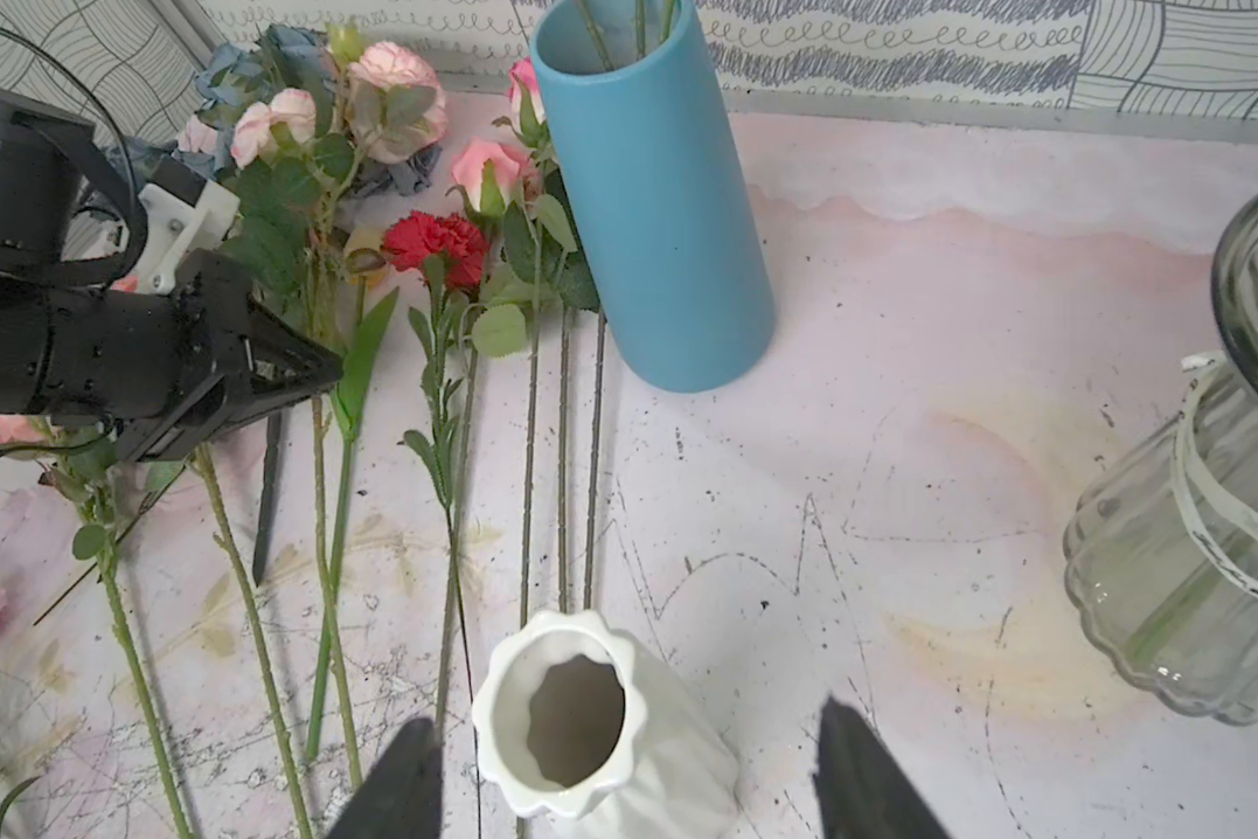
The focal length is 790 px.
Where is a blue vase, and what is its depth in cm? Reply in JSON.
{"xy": [641, 125], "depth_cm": 32.2}
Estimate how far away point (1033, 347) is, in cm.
43.2
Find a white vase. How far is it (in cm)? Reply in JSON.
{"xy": [555, 753], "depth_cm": 24.1}
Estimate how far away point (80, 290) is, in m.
0.346
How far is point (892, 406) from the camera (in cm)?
43.4
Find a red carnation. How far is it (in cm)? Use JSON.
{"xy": [423, 237], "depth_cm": 50.9}
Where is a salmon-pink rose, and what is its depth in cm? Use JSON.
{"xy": [493, 159], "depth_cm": 55.1}
